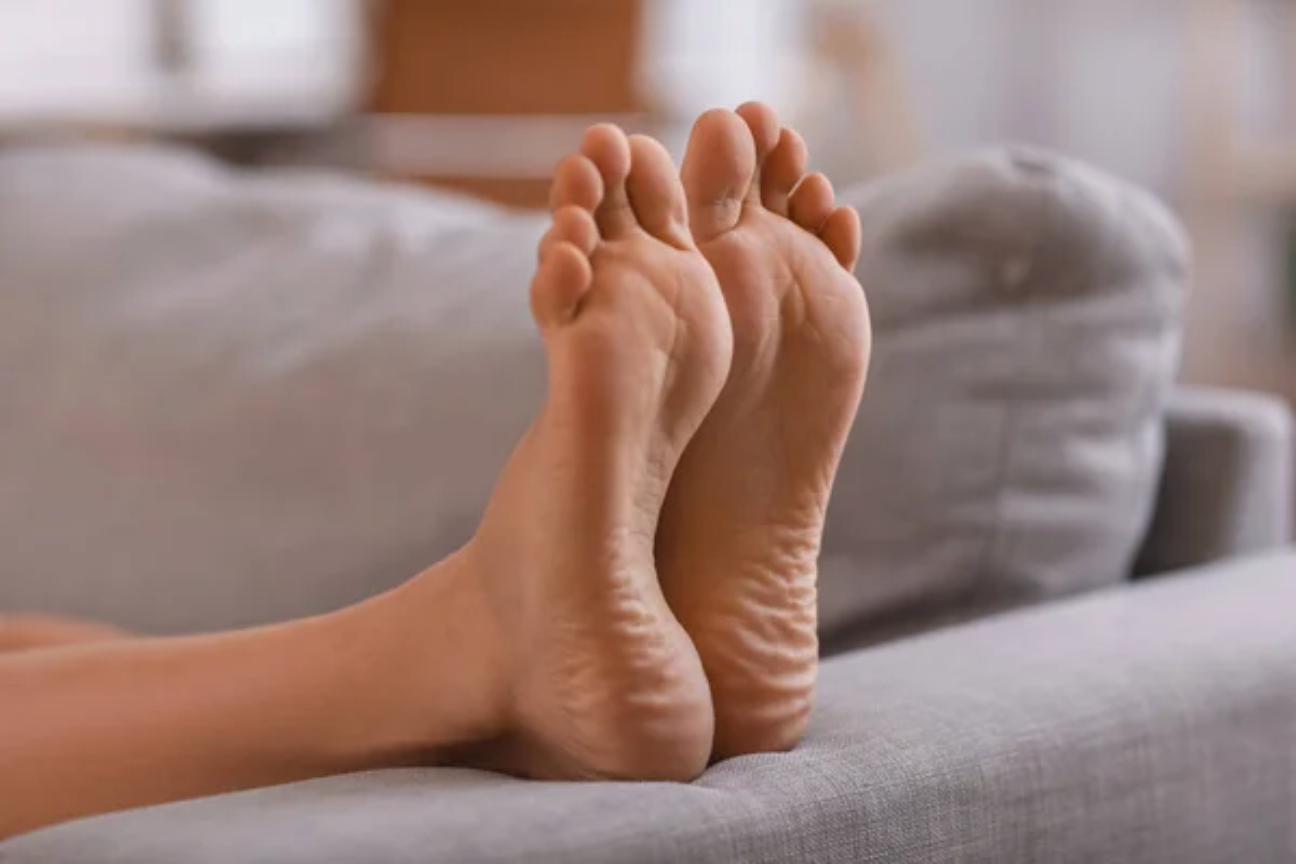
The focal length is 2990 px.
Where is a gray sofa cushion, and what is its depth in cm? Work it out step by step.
Position in the image: (1003, 389)
Edge pixels: (938, 623), (1068, 165)
Size in the image = sqrt((1068 - 938)^2 + (623 - 165)^2) = 476 px
Actual size ≈ 27.0 cm
Depth = focal length * actual size / size in the image = 2990 * 27.0 / 476 = 169.6 cm
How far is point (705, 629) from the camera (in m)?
1.389
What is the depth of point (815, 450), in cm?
139.7
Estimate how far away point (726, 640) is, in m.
1.389
